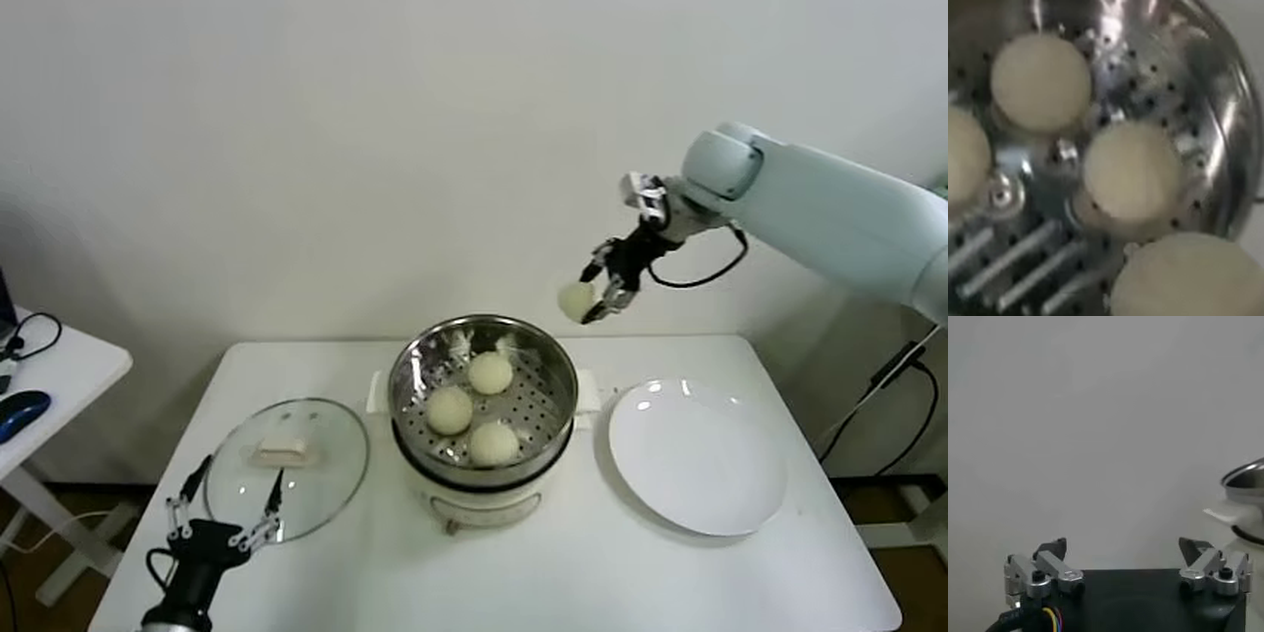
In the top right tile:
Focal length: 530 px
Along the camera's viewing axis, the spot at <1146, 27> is 45.4cm out.
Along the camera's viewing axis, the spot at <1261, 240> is 56.2cm out.
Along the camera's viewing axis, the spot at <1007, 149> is 43.0cm out.
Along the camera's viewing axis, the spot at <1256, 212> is 57.6cm out.
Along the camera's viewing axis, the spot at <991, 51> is 46.3cm out.
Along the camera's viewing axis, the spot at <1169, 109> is 44.1cm out.
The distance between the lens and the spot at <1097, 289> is 38.2cm.
